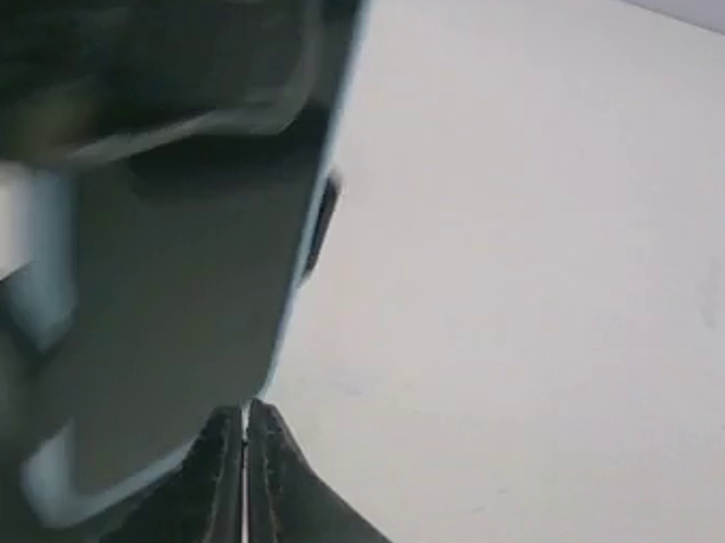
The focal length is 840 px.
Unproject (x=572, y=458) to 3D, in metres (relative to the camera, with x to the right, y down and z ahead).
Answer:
(0.099, 0.090, 0.411)

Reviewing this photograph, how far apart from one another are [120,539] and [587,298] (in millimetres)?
420

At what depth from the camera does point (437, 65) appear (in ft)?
1.854

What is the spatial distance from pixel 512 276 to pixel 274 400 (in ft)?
0.525

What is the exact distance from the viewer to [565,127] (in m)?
0.563

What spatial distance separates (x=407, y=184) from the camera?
49.0 cm

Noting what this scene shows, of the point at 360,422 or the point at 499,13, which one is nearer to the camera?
the point at 360,422

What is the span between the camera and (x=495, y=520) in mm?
379

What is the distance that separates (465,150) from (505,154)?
0.089 ft

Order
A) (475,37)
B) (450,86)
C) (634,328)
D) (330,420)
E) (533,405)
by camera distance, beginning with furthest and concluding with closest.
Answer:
1. (475,37)
2. (450,86)
3. (634,328)
4. (533,405)
5. (330,420)

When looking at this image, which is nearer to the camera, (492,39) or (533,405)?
(533,405)

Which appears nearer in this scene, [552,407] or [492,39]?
[552,407]

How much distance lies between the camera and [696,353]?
47.6 cm

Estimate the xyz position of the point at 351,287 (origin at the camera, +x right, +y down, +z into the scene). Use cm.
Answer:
(-0.7, 0.9, 43.4)

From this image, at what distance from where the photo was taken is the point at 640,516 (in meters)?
0.403

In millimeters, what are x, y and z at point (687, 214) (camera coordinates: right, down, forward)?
(198, -34, 546)

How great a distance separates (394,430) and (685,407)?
0.162 m

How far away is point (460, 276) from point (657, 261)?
12.9 cm

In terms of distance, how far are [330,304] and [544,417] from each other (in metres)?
0.119

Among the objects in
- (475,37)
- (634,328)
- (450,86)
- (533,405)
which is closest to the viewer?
(533,405)

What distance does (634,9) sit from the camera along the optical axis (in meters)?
0.673

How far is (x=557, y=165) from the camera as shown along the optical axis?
0.538 m

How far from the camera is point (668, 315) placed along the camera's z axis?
0.488 metres
